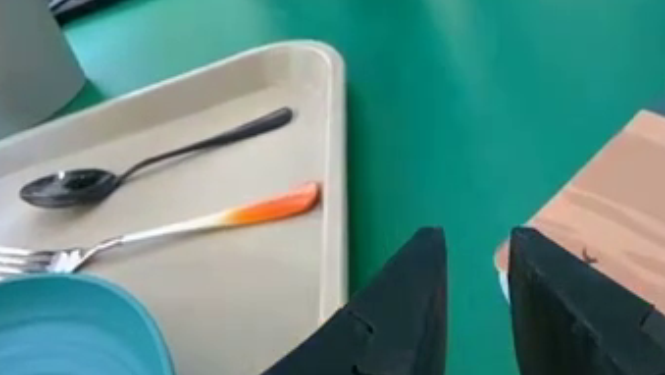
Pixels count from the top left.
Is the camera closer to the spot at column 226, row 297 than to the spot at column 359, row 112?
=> Yes
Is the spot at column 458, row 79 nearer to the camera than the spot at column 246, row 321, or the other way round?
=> The spot at column 246, row 321
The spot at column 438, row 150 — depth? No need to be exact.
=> About 33 centimeters
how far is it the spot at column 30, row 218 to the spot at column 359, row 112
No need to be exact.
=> About 24 centimeters
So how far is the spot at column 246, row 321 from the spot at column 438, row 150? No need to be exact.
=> About 13 centimeters
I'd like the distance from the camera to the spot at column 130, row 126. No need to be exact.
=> About 50 centimeters
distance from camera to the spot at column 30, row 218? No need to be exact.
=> About 46 centimeters
